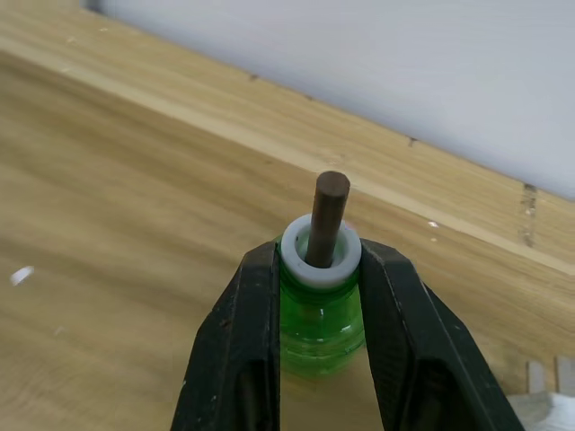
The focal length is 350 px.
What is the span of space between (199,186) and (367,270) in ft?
0.326

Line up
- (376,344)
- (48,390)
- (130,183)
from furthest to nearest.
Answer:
(130,183), (48,390), (376,344)

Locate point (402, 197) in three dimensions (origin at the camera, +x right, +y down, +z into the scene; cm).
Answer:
(5.8, -1.0, 18.2)

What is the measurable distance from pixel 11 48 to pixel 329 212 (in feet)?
0.688

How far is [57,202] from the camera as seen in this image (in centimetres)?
14.2

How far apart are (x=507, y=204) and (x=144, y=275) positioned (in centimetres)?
19.0

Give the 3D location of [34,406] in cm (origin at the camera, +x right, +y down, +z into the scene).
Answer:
(-7.9, 5.9, 10.8)

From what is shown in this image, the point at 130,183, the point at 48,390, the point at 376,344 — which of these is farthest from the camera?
the point at 130,183

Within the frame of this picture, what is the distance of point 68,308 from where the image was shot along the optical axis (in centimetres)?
12.4

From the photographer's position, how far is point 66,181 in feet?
0.484

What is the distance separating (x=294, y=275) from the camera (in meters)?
0.087

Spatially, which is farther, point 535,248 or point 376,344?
point 535,248

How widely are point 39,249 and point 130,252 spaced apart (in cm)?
3.4

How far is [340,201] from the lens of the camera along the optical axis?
0.248ft

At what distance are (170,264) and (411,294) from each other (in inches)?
3.92

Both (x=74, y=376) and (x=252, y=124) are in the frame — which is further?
(x=252, y=124)

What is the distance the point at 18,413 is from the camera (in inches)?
4.17

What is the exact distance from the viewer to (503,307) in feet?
0.509

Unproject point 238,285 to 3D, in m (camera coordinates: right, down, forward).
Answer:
(-0.011, 0.015, 0.074)

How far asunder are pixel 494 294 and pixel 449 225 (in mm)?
38

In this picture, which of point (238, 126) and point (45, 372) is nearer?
point (45, 372)

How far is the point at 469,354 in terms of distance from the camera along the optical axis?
61mm

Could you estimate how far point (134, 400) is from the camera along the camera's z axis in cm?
11.4
